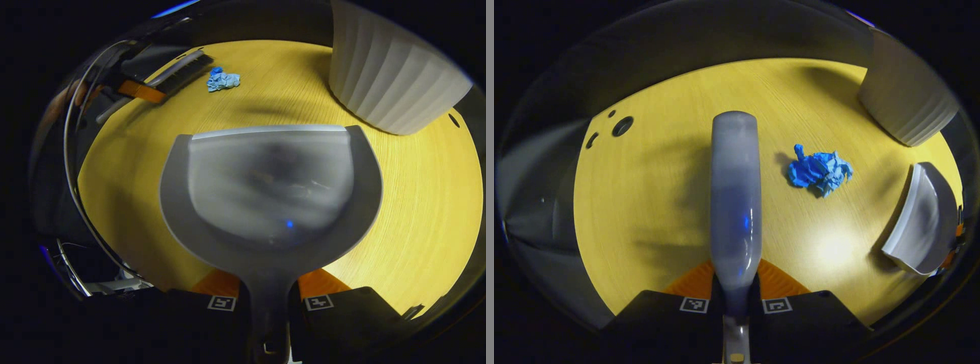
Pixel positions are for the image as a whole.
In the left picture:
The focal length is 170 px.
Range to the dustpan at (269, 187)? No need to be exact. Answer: approximately 15 centimeters
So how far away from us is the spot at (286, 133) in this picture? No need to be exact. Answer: approximately 16 centimeters
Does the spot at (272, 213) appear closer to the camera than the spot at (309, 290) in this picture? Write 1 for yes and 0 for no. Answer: 0
